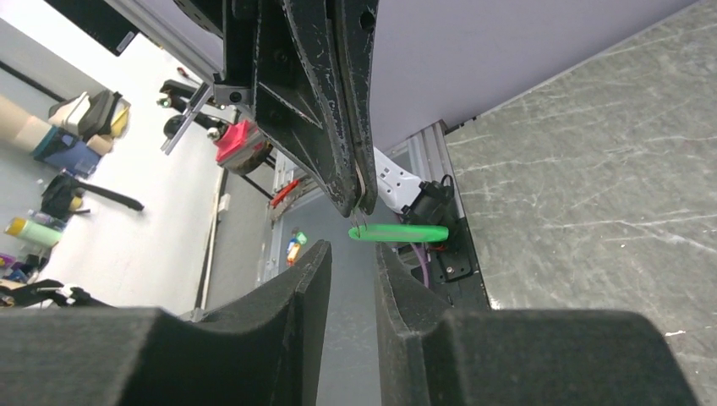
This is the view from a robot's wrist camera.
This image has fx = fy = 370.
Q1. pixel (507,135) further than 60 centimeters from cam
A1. Yes.

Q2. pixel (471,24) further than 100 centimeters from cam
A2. No.

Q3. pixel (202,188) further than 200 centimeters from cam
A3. Yes.

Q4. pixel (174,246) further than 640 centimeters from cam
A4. No.

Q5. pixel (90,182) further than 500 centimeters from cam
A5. No.

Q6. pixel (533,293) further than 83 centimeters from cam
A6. No.

